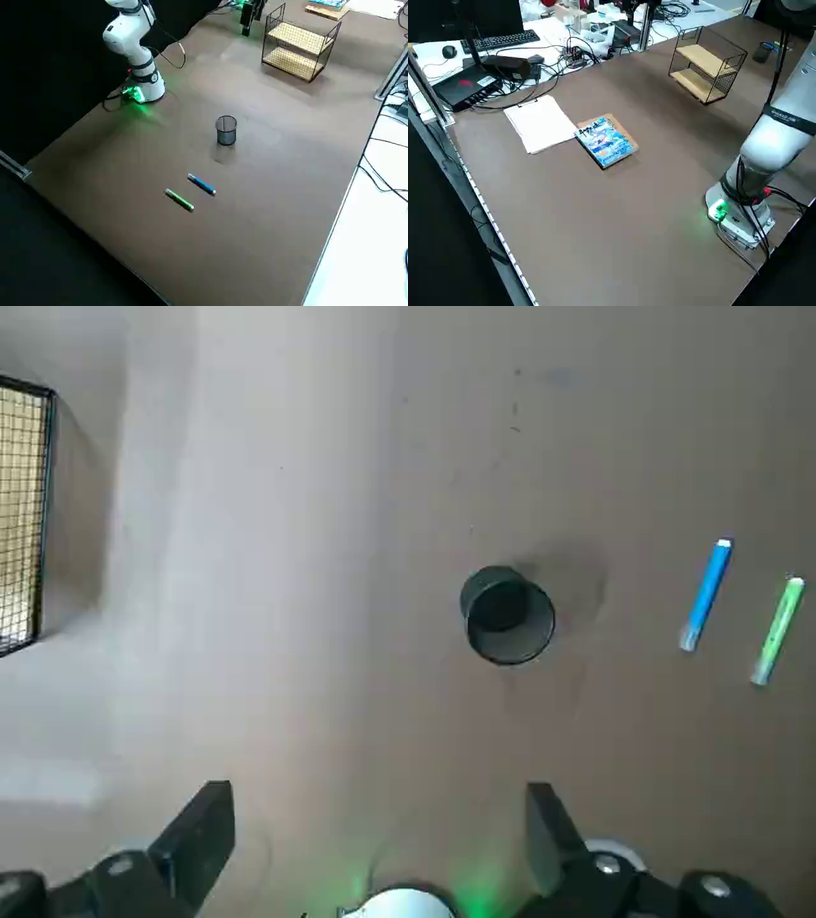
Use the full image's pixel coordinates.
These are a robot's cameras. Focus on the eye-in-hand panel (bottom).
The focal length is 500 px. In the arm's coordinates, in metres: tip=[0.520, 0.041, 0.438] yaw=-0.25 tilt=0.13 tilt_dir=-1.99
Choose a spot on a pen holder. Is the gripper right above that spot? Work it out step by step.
Pen holder: at (508, 616)
Where the gripper would land: (411, 572)
Error right in the picture ≈ 0.108 m
Error up in the picture ≈ -0.045 m
Picture right, in the arm's axes = (cos(yaw), sin(yaw)) = (cos(-0.25), sin(-0.25)) = (0.969, -0.247)
Picture up, in the arm's axes = (-sin(yaw), cos(yaw)) = (0.247, 0.969)
Move = error right × picture right + error up × picture up = 0.108 × (0.969, -0.247) + (-0.045) × (0.247, 0.969) = (0.094, -0.070) m
New position = tip + move = (0.520, 0.041) + (0.094, -0.070) = (0.614, -0.029) m
Distance to move = √(0.094² + (-0.070)²) = 0.117 m
Lined up (within 0.02 m)? 0.117 ≥ 0.02, so no
